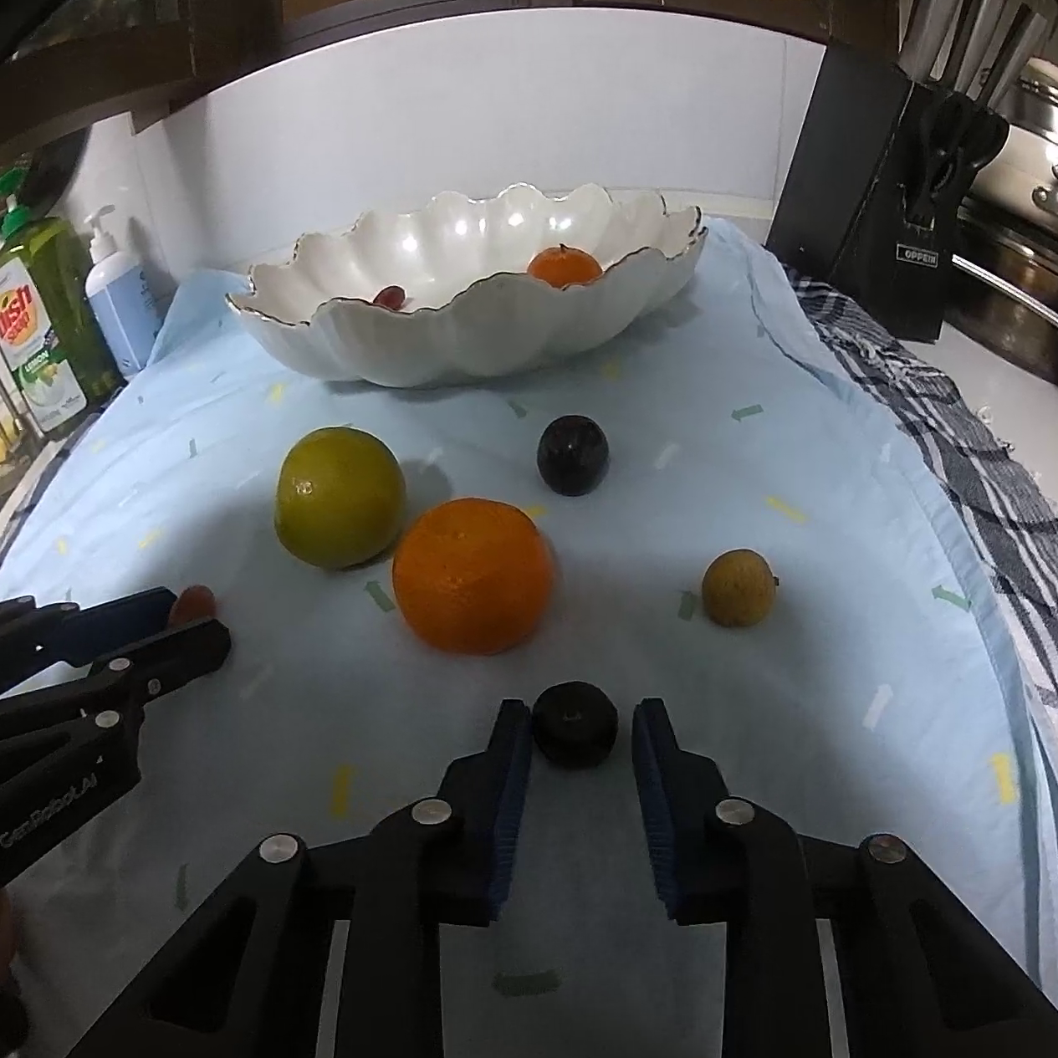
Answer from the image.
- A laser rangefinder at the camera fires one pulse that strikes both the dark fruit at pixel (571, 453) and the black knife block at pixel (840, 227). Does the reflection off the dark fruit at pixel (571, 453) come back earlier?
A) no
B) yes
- B
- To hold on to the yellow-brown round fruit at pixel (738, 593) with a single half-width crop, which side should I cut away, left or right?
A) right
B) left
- B
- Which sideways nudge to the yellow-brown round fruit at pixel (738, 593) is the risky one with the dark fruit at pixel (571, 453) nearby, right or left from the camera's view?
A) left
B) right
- A
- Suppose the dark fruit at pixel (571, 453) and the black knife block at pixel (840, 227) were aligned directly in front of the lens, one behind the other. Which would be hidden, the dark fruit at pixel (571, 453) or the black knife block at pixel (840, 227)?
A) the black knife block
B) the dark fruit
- A
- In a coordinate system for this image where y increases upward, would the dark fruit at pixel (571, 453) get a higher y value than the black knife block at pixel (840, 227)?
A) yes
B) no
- B
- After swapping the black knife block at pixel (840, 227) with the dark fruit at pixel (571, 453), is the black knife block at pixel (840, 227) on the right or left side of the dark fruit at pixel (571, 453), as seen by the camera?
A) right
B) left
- B
